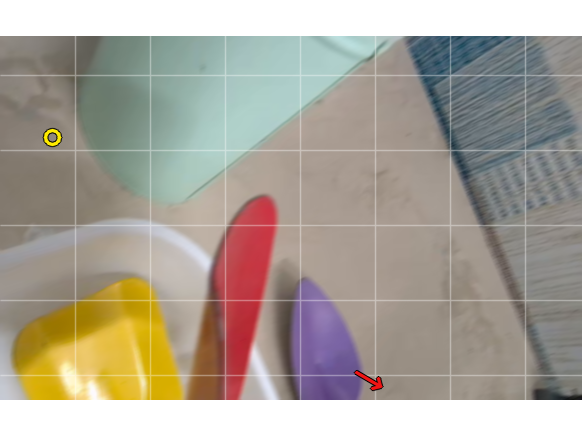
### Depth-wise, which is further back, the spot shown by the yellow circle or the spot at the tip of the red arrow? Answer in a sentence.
Of the two, the spot shown by the yellow circle and the spot at the tip of the red arrow, the farther is the spot at the tip of the red arrow.

